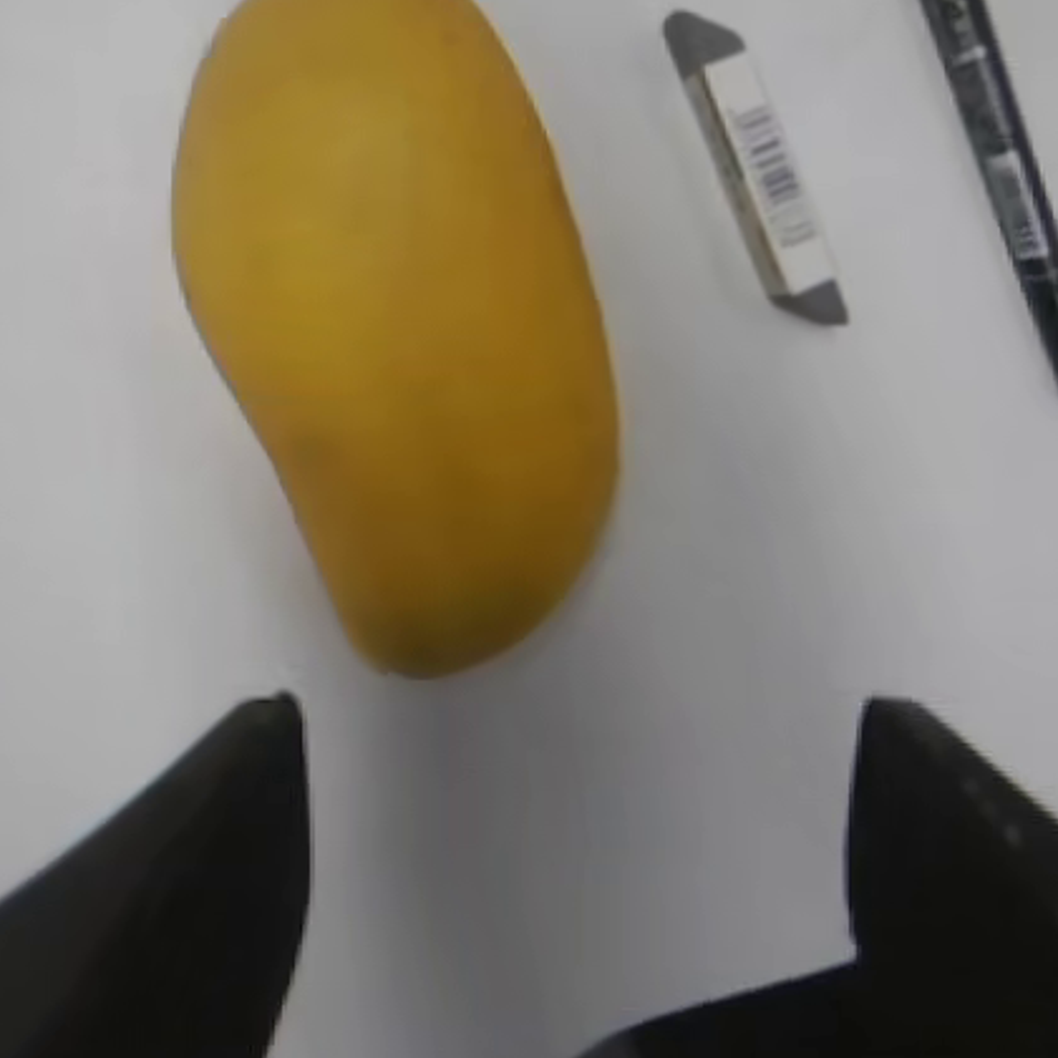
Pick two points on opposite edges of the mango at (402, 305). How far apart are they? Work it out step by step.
Physical size ≈ 6.1 cm
Edge pixels: (233, 388), (573, 222)
Size in the image = sqrt((573 - 233)^2 + (388 - 222)^2) = 378 px
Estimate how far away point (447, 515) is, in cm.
19.4
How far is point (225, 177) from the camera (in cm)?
18.6
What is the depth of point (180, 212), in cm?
19.6
